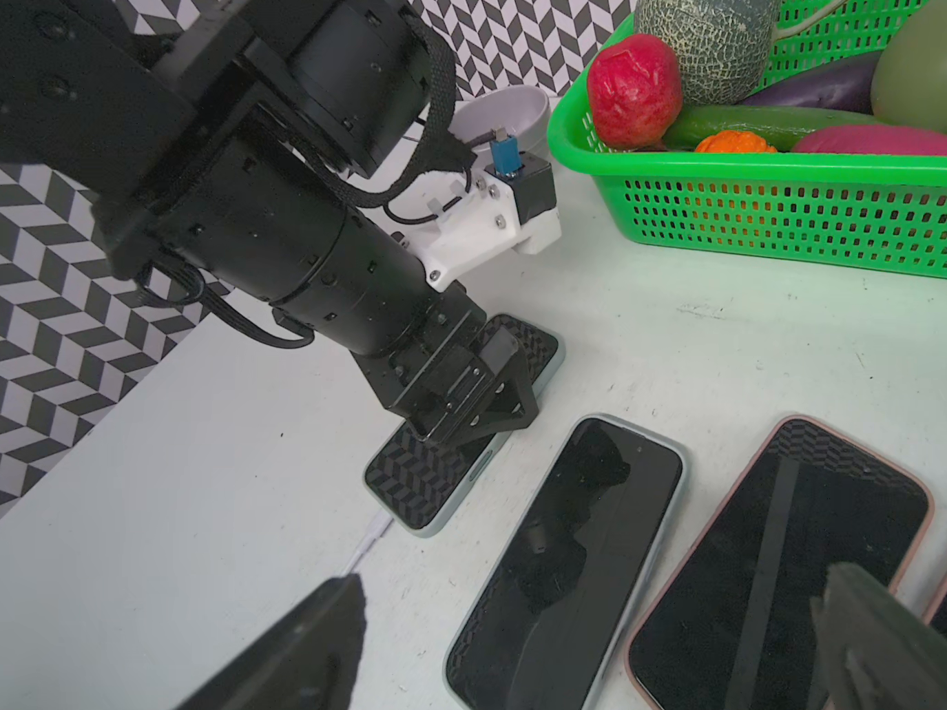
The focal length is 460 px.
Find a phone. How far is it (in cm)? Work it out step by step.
Position in the image: (546, 620)
Opposite edges: (505, 549), (633, 605)
Span in the image = √((633 − 505)² + (605 − 549)²) = 140 px
Actual span ≈ 7.0 cm
Distance from the camera = focal length × actual span ÷ span in the image = 460 × 7.0 ÷ 140 = 23.0 cm
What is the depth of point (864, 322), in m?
0.27
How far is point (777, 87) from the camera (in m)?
0.36
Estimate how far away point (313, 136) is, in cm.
17.2
